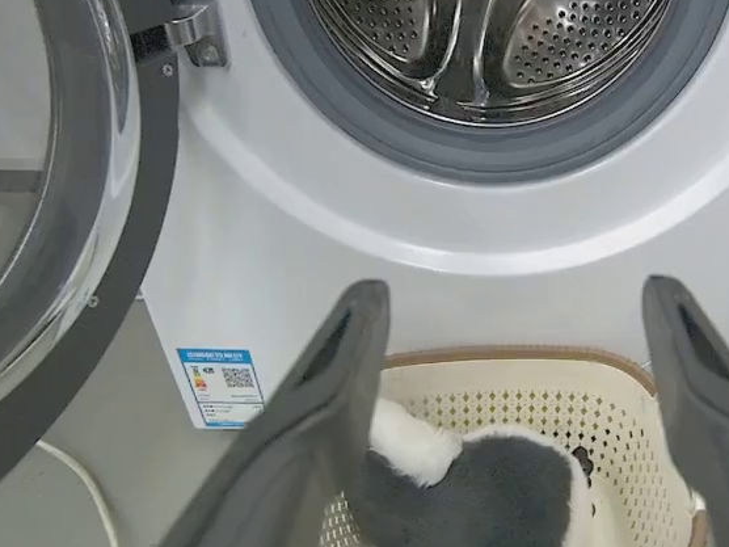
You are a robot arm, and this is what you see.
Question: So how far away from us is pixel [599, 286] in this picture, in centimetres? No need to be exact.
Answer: Looks like 53 cm.

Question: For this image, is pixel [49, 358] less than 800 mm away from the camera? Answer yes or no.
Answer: yes

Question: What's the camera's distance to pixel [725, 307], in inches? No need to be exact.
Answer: Around 20 in.

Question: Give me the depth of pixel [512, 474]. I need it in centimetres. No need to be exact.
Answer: 51 cm or so.

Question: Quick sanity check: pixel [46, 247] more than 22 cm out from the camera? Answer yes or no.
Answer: yes

